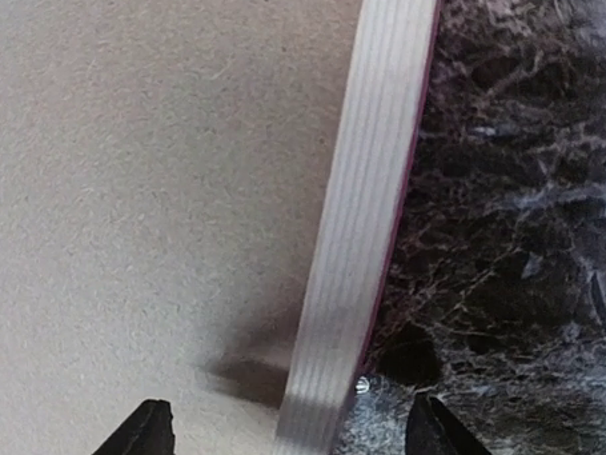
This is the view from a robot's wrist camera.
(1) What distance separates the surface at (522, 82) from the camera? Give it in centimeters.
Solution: Close to 9.0 cm.
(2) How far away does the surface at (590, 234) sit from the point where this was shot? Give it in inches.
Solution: 3.6 in, roughly.
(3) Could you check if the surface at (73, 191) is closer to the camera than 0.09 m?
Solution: No.
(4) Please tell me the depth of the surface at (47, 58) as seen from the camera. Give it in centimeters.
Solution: Its depth is about 12.3 cm.
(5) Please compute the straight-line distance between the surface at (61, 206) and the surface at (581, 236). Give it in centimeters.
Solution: The distance is about 14.3 cm.
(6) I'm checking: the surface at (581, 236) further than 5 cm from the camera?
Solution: Yes.
